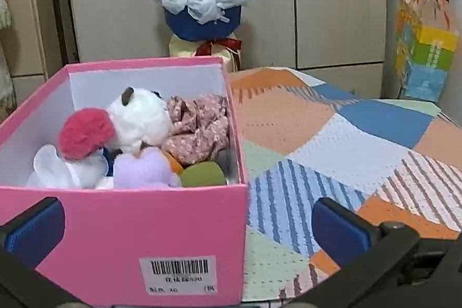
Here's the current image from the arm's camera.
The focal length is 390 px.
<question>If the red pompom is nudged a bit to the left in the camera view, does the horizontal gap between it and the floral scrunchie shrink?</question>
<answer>No.</answer>
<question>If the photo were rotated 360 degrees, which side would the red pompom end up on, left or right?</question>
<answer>Left.</answer>
